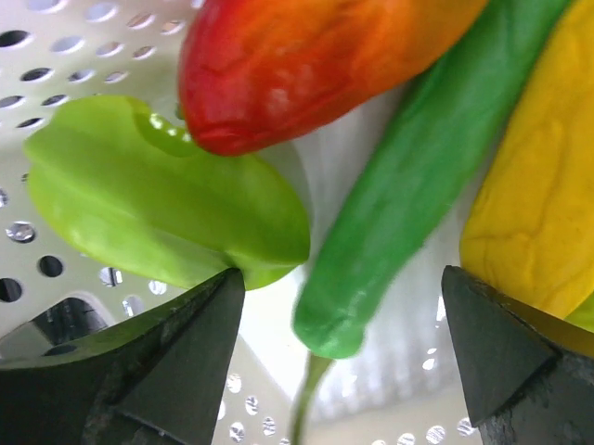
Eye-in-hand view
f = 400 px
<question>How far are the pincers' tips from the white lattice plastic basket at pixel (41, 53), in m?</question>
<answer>0.112 meters, roughly.</answer>
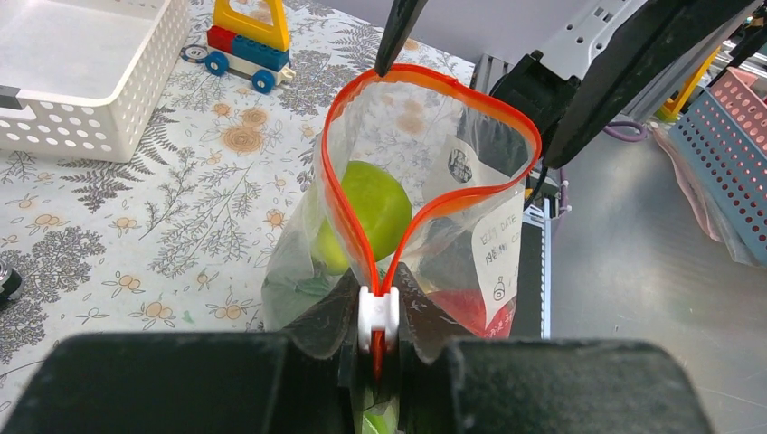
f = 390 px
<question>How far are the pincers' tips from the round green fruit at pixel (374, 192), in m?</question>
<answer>0.101 meters, roughly.</answer>
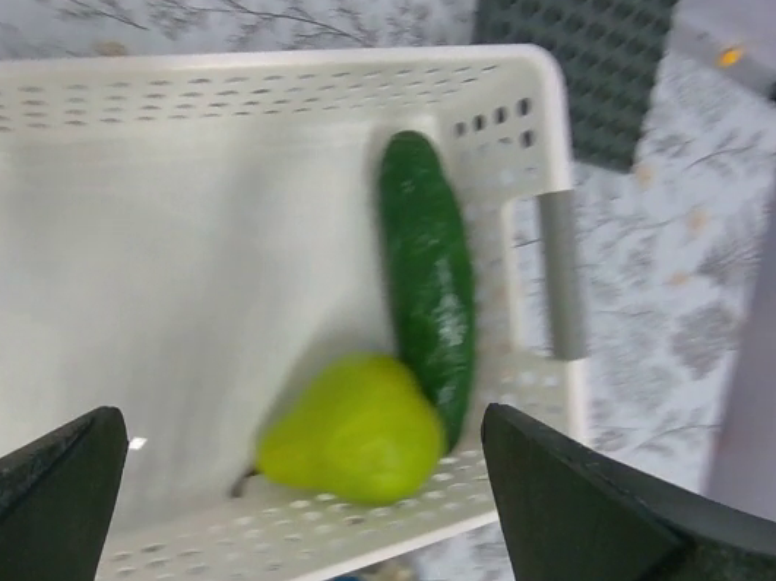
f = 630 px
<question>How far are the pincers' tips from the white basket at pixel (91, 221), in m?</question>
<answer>0.188 meters, roughly.</answer>
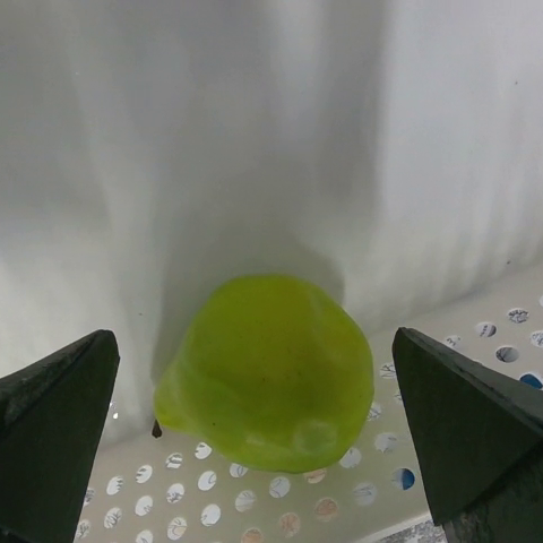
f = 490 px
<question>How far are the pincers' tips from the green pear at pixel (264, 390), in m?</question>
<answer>0.021 meters, roughly.</answer>
